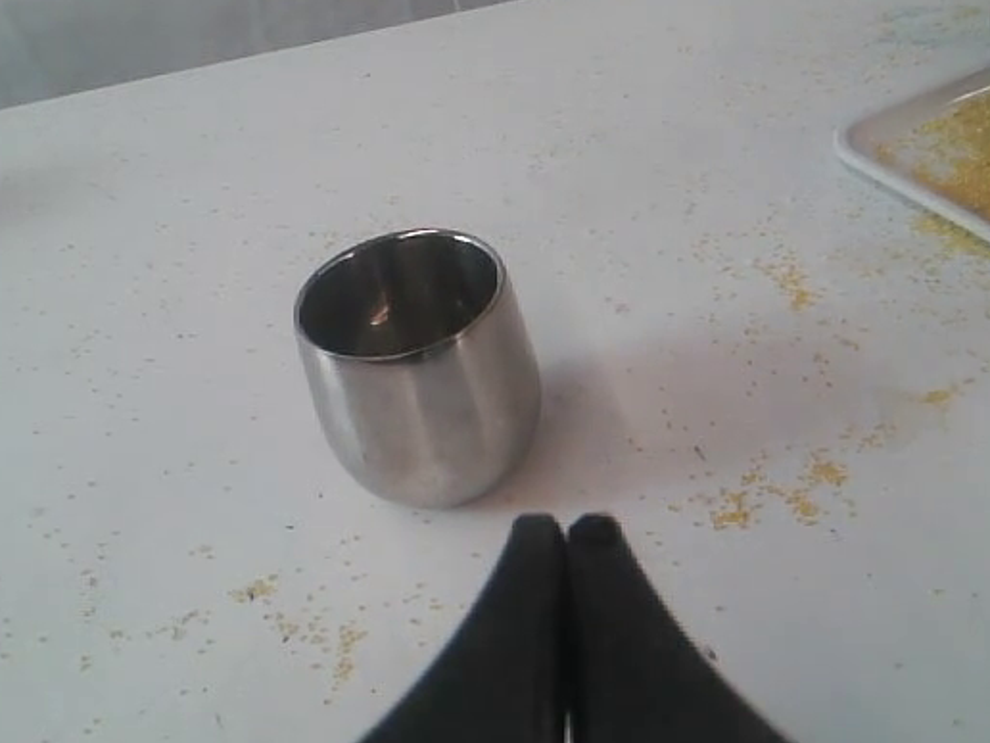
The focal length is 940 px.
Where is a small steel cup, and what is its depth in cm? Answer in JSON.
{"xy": [417, 365], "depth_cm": 26.9}
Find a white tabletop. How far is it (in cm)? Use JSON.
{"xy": [785, 488], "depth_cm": 30.7}
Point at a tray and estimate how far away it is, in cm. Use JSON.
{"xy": [900, 133], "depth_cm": 46.6}
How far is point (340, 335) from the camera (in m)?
0.306
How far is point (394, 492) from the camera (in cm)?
30.3
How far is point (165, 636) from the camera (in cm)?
29.6
